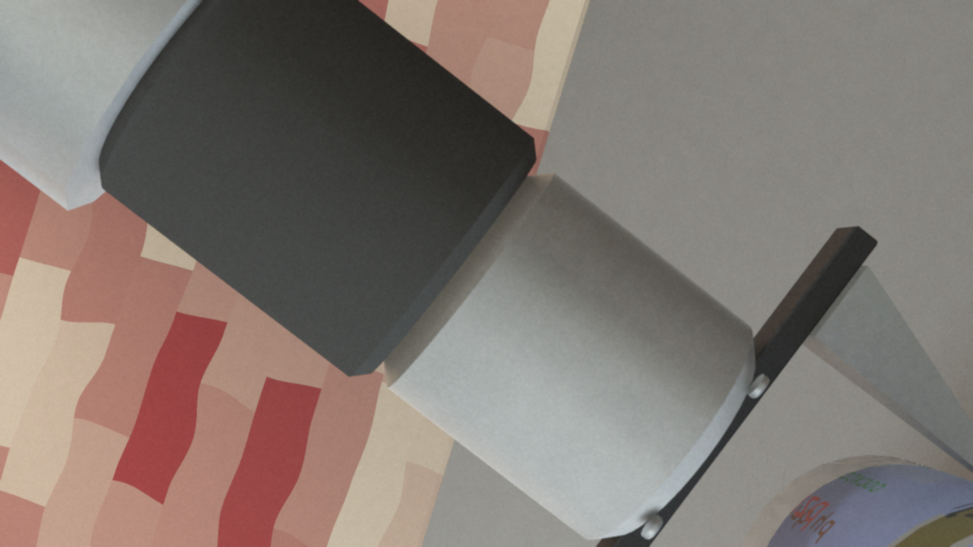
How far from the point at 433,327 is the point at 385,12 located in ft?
1.303

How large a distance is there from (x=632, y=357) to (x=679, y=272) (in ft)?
0.096

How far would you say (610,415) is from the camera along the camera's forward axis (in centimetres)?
28.0

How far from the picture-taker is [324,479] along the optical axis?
2.104 feet

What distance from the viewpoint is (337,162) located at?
27.2cm

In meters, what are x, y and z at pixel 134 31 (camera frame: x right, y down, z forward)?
(-0.061, -0.042, 0.263)

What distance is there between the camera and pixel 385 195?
27.3cm

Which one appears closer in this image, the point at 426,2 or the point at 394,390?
the point at 394,390

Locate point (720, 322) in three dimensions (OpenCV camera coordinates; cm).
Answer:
(4.6, 1.0, 29.3)

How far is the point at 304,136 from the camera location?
10.69 inches

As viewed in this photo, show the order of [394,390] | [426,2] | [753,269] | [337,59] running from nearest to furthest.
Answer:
[337,59] < [394,390] < [426,2] < [753,269]

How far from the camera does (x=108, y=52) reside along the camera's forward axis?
26.3 centimetres

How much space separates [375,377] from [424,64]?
0.367 metres

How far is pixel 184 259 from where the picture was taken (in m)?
0.648

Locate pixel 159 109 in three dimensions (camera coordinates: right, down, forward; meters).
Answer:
(-0.059, -0.030, 0.272)

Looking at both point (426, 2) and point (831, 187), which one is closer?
point (426, 2)

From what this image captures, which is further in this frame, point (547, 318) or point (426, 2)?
point (426, 2)

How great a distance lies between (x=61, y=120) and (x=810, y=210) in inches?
54.51

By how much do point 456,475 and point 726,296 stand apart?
0.340 m

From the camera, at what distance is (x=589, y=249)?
0.285 m

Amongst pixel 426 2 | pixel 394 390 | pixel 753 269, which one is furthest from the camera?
pixel 753 269

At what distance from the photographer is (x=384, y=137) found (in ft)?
0.900

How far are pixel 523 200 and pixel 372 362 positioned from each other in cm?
4.2
